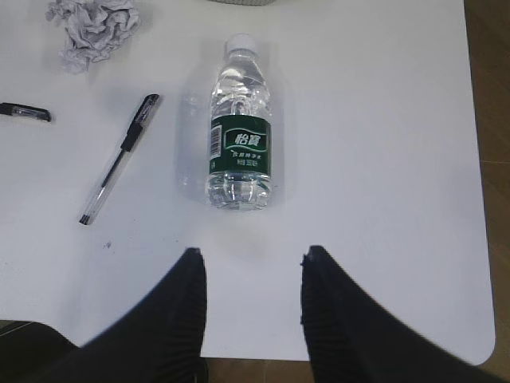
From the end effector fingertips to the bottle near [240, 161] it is 236 mm.
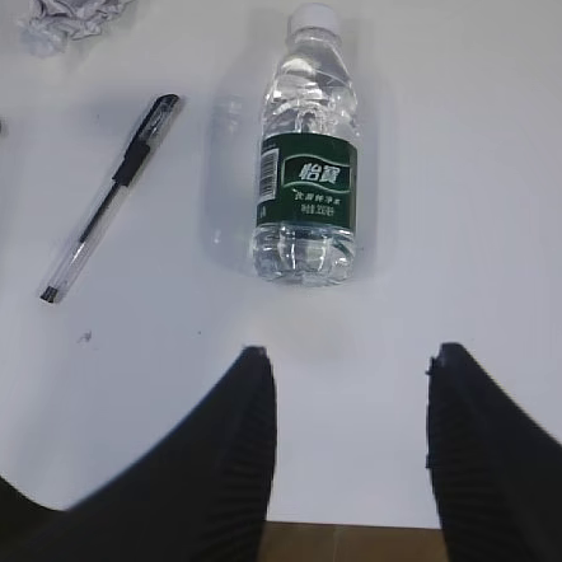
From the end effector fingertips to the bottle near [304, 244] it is 234 mm.
